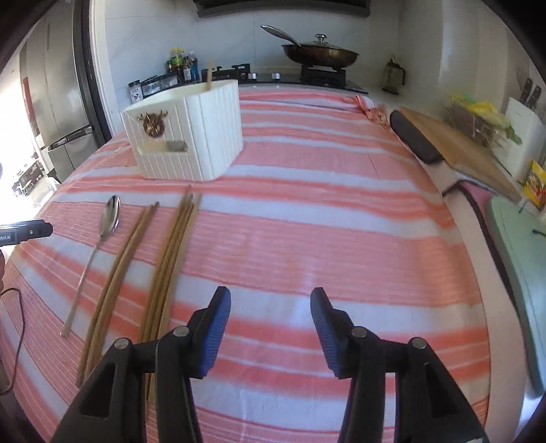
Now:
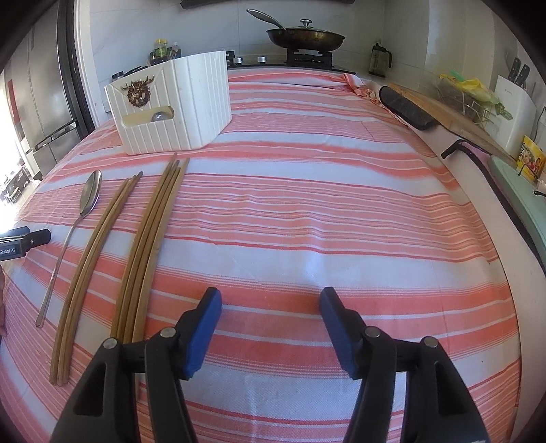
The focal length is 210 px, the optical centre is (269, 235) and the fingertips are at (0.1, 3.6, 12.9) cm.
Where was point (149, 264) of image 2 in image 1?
[167, 297]
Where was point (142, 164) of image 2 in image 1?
[158, 193]
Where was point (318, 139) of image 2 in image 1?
[323, 176]
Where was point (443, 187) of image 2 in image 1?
[438, 228]
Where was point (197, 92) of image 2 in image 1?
[209, 129]
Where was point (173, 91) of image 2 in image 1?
[186, 127]
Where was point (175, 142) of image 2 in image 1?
[188, 173]
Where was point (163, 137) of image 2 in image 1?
[178, 167]
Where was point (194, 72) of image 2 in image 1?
[206, 110]
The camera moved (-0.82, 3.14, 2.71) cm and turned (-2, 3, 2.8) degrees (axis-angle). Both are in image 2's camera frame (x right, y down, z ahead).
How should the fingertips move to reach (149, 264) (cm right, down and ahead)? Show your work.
Match in image 1: (167, 297)
Lens distortion: too large to triangulate
Depth by eye ≈ 13.2 cm
Right of the camera ≈ -8.6 cm
Down from the camera ≈ 2.1 cm
Offset = (right, down, depth) - fingertips = (-8.6, 2.1, 13.2) - (0.1, 3.6, 12.9) = (-8.7, -1.5, 0.3) cm
Between the fingers? no
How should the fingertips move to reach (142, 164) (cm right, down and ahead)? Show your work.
Match in image 1: (158, 193)
Lens distortion: too large to triangulate
Depth by eye ≈ 22.7 cm
Right of the camera ≈ -16.5 cm
Down from the camera ≈ -9.3 cm
Offset = (right, down, depth) - fingertips = (-16.5, -9.3, 22.7) - (0.1, 3.6, 12.9) = (-16.6, -12.9, 9.8) cm
Between the fingers? no
